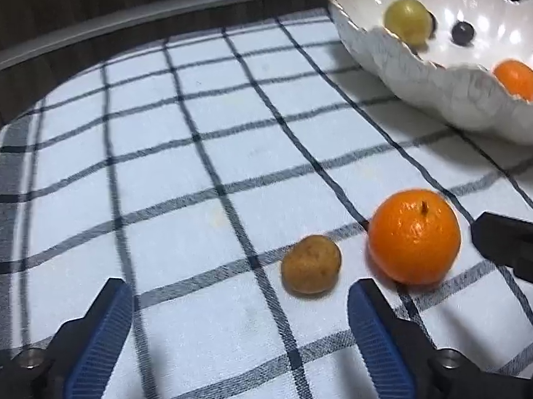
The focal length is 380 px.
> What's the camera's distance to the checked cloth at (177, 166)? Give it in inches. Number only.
9
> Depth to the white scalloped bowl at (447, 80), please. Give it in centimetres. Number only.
19
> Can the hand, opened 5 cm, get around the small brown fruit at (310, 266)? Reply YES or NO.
YES
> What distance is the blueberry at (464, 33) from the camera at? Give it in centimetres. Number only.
32
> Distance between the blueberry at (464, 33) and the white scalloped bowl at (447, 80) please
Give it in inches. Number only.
8
